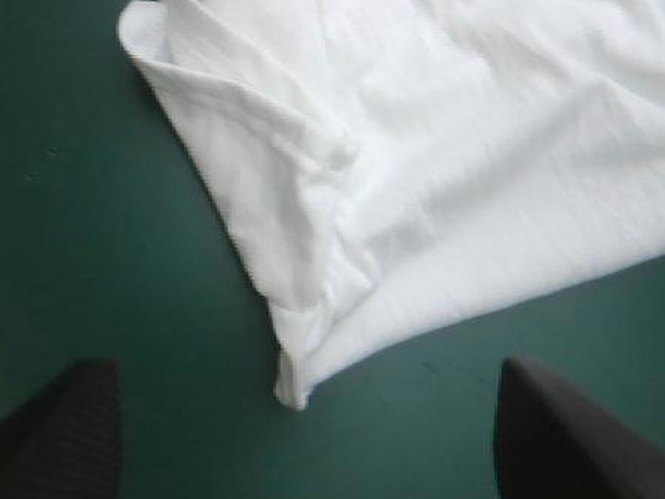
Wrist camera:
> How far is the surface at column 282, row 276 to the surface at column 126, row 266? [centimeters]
roughly 6.7 cm
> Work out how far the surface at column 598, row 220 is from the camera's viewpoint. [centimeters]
Close to 32.5 cm.
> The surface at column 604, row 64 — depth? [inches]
Somewhere near 13.0 in.
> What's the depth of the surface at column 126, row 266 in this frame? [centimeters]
That's 29.8 cm.
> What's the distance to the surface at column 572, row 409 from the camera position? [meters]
0.100 m, roughly.
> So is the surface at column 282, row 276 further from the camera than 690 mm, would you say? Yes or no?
No.
